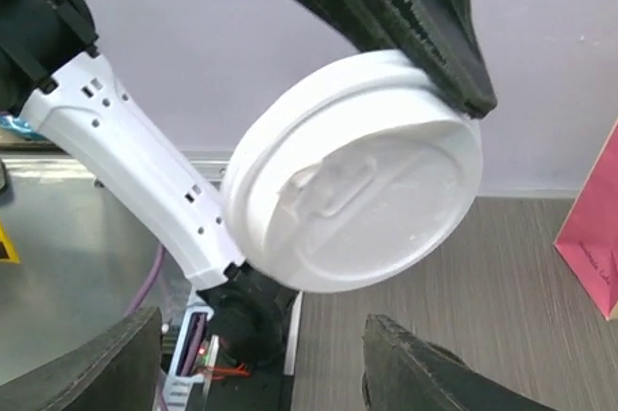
- the white lid distance from fingertips: 0.052 metres.
